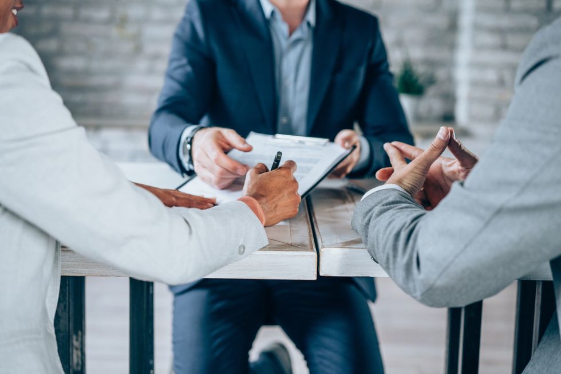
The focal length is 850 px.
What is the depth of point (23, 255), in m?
1.085
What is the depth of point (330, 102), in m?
1.835
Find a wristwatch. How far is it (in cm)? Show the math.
Location: (188, 149)
Endpoints: (188, 173), (194, 128)
Apparent size = sqrt((194 - 188)^2 + (173 - 128)^2) = 45 px
Actual size: about 8.4 cm
Distance = focal length * actual size / apparent size = 850 * 8.4 / 45 = 158.7 cm
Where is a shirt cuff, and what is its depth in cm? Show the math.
Location: (181, 141)
Endpoints: (183, 168), (188, 126)
Apparent size = sqrt((188 - 183)^2 + (168 - 126)^2) = 42 px
Actual size: about 7.8 cm
Distance = focal length * actual size / apparent size = 850 * 7.8 / 42 = 157.9 cm
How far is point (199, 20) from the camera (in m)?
1.795
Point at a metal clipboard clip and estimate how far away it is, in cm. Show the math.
Location: (301, 140)
Endpoints: (273, 137), (328, 142)
Apparent size = sqrt((328 - 273)^2 + (142 - 137)^2) = 55 px
Actual size: about 10.0 cm
Distance = focal length * actual size / apparent size = 850 * 10.0 / 55 = 154.5 cm
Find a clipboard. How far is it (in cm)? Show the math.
Location: (265, 150)
Endpoints: (178, 188), (355, 147)
Apparent size = sqrt((355 - 178)^2 + (188 - 147)^2) = 182 px
Actual size: about 31.2 cm
Distance = focal length * actual size / apparent size = 850 * 31.2 / 182 = 145.7 cm
